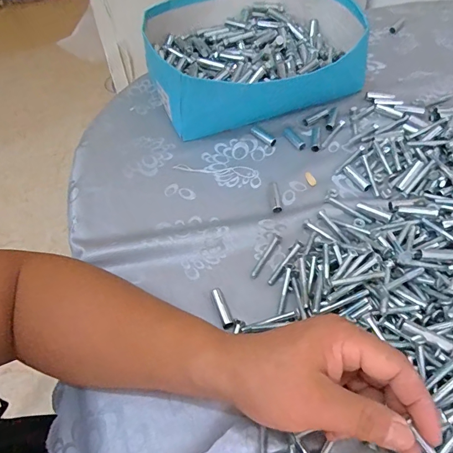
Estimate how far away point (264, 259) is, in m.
0.40
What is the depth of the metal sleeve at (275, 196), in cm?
44.8
